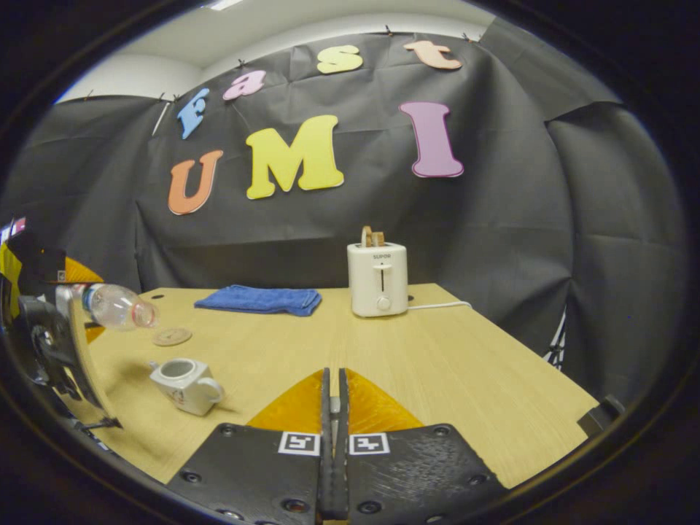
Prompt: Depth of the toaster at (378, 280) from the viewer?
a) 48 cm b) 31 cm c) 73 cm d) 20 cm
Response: a

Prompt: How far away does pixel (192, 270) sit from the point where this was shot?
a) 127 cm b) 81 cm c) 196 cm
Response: b

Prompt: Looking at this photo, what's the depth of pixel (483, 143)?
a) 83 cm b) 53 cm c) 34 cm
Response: b

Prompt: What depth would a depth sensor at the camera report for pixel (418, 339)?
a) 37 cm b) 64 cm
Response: a

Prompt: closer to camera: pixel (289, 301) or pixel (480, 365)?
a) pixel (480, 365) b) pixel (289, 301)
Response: a

